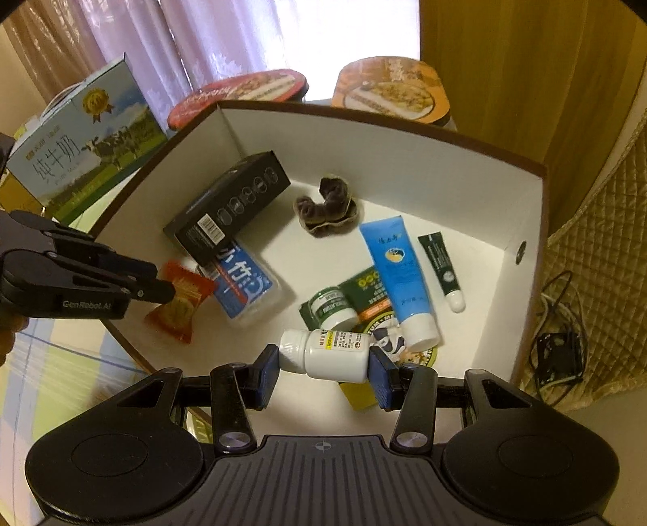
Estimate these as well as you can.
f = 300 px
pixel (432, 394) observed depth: 7.7cm
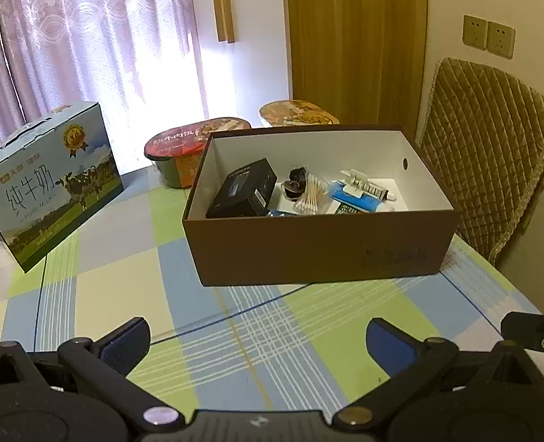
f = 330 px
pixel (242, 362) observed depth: 35.8cm
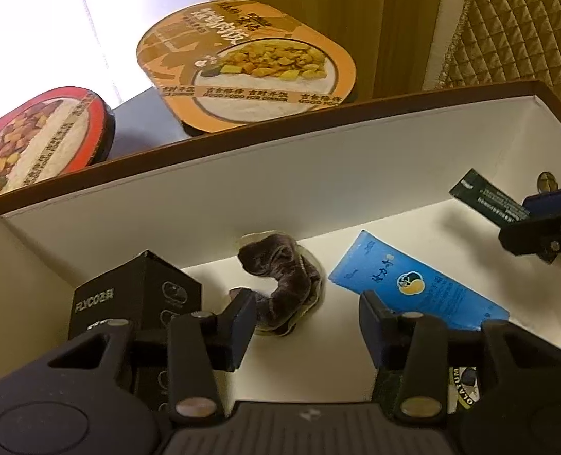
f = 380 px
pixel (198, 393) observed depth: 6.8cm
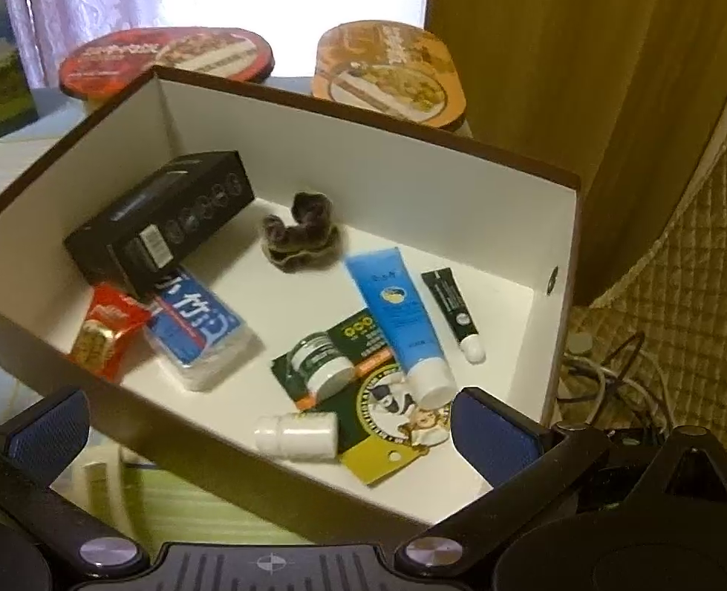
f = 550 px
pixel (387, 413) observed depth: 35.9cm
